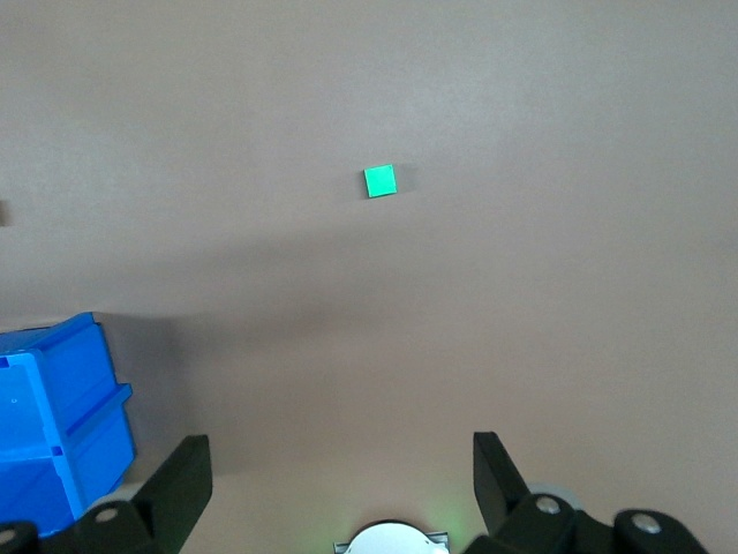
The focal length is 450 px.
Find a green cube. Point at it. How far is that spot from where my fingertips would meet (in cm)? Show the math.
Where the fingertips would meet: pixel (342, 441), depth: about 16.4 cm
Green cube: pixel (381, 178), depth: about 56.0 cm
Ahead = object depth - fingertip depth = 56.0 - 16.4 = 39.6 cm
Right of the fingertips: about 2.2 cm
Down from the fingertips: about -18.6 cm
Total distance = sqrt(ahead^2 + right^2 + down^2) = sqrt(39.6^2 + 2.2^2 + (-18.6)^2) = 43.8 cm
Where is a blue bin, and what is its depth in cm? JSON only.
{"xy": [65, 433], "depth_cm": 52.4}
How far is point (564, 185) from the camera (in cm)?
58.2
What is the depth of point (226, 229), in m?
0.60
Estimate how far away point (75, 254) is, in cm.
61.6
